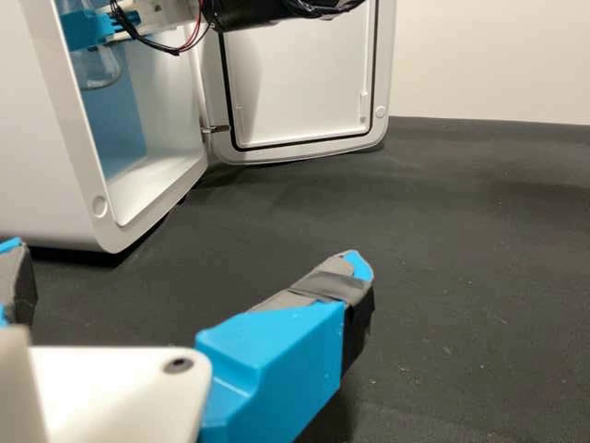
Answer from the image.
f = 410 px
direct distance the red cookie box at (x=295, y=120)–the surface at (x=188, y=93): Red cookie box not found.
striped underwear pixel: Not in frame.
